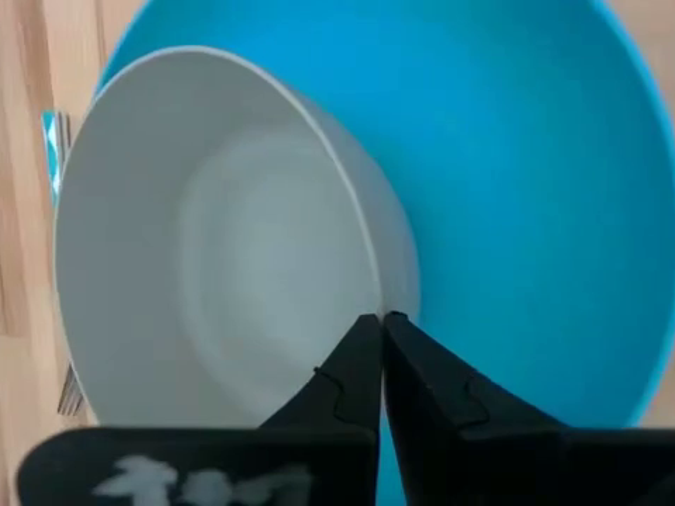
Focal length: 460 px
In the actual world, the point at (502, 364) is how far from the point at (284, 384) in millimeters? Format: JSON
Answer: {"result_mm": 84}
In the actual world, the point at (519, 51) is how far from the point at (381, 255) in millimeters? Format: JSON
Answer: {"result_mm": 97}
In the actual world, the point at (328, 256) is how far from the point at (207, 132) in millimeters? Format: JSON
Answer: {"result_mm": 63}
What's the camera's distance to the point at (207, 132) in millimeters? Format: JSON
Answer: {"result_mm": 166}
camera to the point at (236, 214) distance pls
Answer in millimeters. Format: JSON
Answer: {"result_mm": 183}
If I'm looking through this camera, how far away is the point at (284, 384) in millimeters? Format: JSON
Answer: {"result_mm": 177}
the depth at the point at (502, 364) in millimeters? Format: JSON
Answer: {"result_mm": 172}
